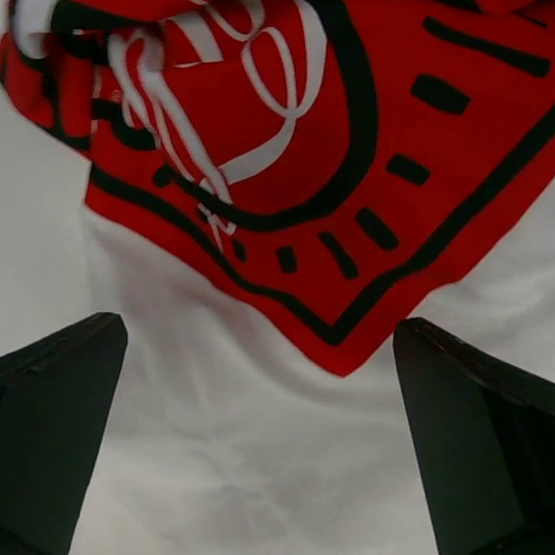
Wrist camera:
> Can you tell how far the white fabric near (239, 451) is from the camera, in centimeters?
Roughly 24 centimeters.
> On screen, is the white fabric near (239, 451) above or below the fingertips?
Below.
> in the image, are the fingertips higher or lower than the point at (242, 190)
Lower.
